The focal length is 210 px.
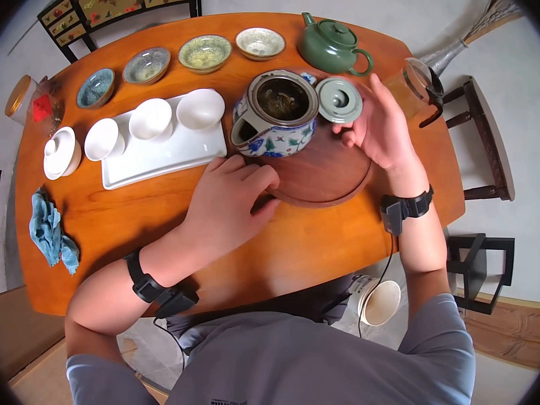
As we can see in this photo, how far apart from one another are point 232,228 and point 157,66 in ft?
1.061

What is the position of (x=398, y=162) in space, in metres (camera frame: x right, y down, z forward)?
(0.181, -0.058, 0.248)

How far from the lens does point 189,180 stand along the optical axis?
28.7cm

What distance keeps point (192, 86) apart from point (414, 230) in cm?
44.7

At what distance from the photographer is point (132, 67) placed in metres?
0.247

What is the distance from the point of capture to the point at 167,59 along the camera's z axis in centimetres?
25.2

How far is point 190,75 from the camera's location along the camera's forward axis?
0.987 ft

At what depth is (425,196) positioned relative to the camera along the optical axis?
0.254 metres

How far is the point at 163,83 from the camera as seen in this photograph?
291 millimetres

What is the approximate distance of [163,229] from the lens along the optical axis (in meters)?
0.269

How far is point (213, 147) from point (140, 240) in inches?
6.98

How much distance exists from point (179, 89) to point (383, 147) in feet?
1.115

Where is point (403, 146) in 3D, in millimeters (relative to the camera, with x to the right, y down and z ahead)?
(179, -76, 228)

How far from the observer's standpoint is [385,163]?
26.7 cm

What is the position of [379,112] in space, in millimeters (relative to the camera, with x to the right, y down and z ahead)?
(152, -125, 239)

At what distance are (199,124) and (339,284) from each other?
51.4cm

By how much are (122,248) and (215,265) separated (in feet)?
0.491

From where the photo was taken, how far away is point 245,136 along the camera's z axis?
21.6 centimetres
